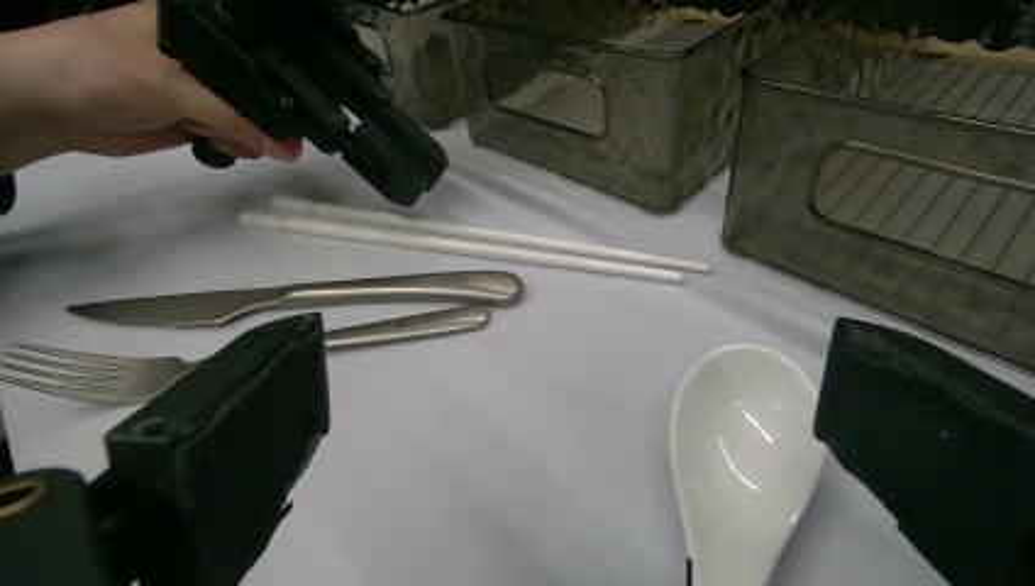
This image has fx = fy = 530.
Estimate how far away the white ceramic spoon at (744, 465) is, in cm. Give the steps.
Real span ≈ 3.9 cm
Opposite edges: (672, 465), (821, 465)
Span in pixels = 821 − 672 = 149 px
Depth = focal length × real span ÷ span in pixels = 530 × 3.9 ÷ 149 = 13.9 cm
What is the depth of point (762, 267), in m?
0.22
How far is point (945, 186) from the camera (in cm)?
23.9
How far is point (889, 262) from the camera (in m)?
0.18
